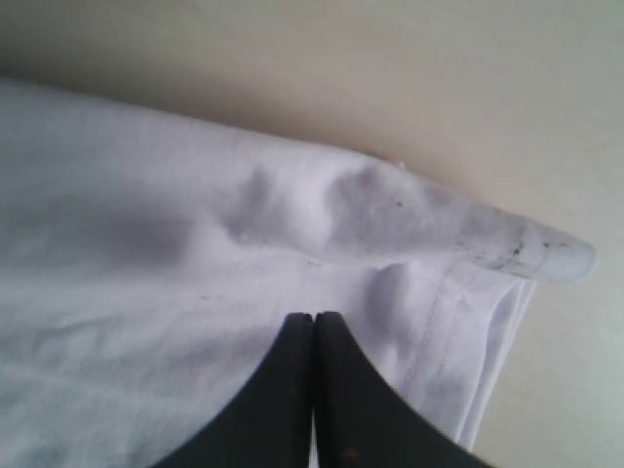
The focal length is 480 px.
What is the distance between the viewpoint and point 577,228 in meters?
0.155

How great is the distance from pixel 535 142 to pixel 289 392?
0.113 m

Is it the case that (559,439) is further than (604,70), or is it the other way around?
(559,439)

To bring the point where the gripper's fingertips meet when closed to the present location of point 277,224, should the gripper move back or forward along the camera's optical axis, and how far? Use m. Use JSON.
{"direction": "forward", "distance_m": 0.026}

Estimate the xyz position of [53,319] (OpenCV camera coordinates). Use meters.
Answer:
(-0.080, 0.032, 0.151)

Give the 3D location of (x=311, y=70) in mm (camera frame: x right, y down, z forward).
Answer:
(0, -43, 143)

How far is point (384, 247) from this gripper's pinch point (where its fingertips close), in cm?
4.2

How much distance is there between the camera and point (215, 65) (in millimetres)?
143

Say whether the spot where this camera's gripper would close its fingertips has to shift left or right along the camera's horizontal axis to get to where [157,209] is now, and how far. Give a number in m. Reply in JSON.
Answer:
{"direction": "left", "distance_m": 0.048}

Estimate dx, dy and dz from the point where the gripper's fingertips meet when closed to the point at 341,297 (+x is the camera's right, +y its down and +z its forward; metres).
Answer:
(0.009, -0.007, 0.039)

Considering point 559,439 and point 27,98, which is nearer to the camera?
point 27,98

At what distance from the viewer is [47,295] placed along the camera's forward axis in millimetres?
148

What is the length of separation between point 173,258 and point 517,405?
128 millimetres

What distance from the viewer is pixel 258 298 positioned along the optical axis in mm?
156

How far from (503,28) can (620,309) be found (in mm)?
100

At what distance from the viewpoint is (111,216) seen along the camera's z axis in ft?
0.477

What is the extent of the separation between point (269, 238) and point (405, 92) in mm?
60

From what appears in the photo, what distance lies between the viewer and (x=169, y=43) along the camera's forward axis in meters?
0.141

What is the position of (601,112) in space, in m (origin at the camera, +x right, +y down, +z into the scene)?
(0.088, -0.031, 0.147)

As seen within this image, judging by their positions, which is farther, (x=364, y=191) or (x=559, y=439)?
(x=559, y=439)

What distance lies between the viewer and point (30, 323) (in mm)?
150

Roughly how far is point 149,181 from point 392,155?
0.074m

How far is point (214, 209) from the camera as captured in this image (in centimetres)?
14.6

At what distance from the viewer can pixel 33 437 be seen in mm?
161
